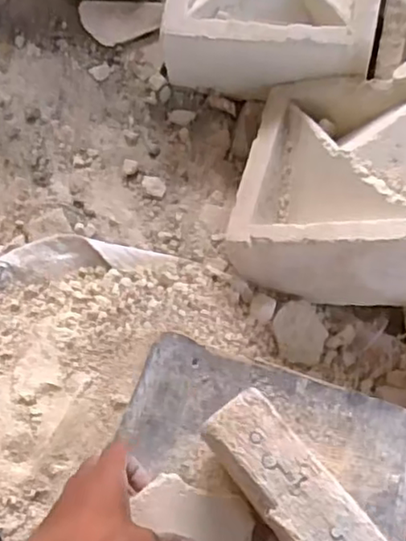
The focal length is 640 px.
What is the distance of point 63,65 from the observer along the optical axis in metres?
0.741

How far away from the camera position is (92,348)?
0.562m

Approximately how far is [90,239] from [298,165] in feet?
0.696

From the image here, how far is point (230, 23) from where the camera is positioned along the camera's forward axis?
2.093 ft

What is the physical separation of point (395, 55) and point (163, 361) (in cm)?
38.5

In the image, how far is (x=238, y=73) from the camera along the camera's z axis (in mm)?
670

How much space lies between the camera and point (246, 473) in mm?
404

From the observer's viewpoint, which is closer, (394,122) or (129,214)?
(394,122)

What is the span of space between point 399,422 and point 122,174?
1.203ft

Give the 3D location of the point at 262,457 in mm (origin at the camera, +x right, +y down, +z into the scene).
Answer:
(38, 120, 404)

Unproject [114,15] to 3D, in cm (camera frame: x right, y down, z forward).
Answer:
(-9.8, -27.7, 73.3)

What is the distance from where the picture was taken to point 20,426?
0.513 meters

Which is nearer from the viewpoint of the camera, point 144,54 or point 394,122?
point 394,122

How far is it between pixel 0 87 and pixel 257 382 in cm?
44.2

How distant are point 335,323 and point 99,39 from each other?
0.403 metres

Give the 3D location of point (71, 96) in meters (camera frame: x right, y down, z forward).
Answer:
(-0.145, -0.191, 0.724)

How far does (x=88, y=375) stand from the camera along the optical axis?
54.8 cm

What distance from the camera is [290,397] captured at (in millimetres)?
540

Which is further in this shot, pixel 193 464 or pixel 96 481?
pixel 193 464

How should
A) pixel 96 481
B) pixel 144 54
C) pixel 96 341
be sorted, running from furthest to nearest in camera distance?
pixel 144 54 → pixel 96 341 → pixel 96 481

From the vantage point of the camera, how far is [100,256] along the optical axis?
2.038 feet

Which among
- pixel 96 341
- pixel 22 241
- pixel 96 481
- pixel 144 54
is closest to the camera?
pixel 96 481

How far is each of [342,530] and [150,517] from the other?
149 millimetres
